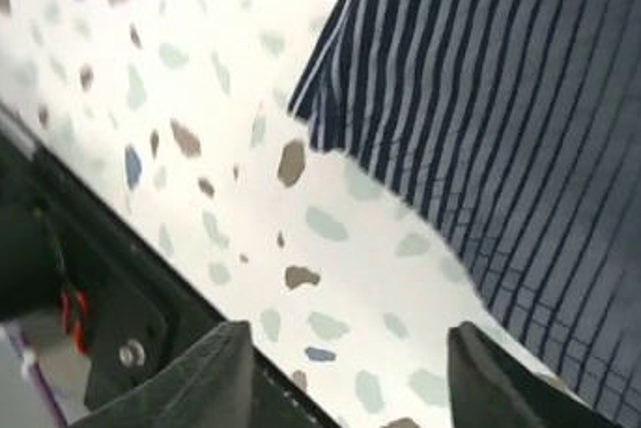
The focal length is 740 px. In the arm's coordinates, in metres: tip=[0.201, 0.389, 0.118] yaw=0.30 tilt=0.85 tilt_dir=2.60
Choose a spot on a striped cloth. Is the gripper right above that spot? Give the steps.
Striped cloth: pixel (626, 42)
Where the gripper would land: (548, 234)
Error right in the image ~ 0.018 m
Error up in the image ~ 0.057 m
Image right, in the arm's axes = (cos(yaw), sin(yaw)) = (cos(0.30), sin(0.30)) = (0.955, 0.296)
Image up, in the arm's axes = (-sin(yaw), cos(yaw)) = (-0.296, 0.955)
Move = error right * image right + error up * image up = 0.018 * (0.955, 0.296) + 0.057 * (-0.296, 0.955) = (0.000, 0.060) m
New position = tip + move = (0.201, 0.389) + (0.000, 0.060) = (0.201, 0.449) m
Length of the move = sqrt(0.000**2 + 0.060**2) = 0.060 m
Lined up (within 0.02 m)? 0.060 >= 0.02, so no
